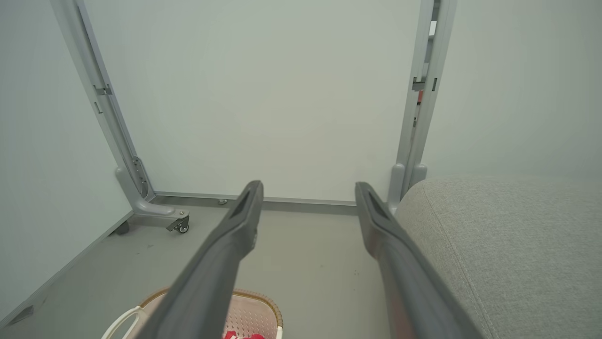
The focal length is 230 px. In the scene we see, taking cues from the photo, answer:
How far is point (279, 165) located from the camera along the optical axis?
2.556 ft

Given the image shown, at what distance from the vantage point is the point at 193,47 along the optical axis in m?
0.64

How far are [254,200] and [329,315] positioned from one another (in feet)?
1.82

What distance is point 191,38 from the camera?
630 millimetres

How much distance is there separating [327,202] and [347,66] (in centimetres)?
44.7

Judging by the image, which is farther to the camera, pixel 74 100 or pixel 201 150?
pixel 201 150

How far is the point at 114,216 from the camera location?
72.2cm

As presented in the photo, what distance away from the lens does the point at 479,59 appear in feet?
1.84

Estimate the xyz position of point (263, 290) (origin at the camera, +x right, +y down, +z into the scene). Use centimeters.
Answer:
(-10.1, 31.8, 60.0)

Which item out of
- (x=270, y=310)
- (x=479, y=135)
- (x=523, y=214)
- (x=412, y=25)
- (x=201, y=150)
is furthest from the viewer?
(x=201, y=150)

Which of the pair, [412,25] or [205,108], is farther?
[205,108]

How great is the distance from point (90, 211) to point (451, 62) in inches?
42.20

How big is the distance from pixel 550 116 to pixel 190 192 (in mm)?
1163

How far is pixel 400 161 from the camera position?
28.19 inches

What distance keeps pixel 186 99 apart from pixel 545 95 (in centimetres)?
100.4

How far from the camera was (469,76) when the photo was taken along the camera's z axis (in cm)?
58.1

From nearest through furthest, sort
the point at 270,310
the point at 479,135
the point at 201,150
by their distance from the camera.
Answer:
the point at 270,310 < the point at 479,135 < the point at 201,150

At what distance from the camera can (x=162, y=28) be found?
0.62 metres

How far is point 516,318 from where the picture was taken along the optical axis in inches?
8.39

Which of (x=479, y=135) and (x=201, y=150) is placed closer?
(x=479, y=135)

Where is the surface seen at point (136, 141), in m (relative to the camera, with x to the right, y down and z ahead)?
(-0.591, -0.100, 0.807)

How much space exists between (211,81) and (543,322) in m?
0.80

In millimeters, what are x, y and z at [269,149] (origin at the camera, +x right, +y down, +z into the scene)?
(-105, -65, 755)
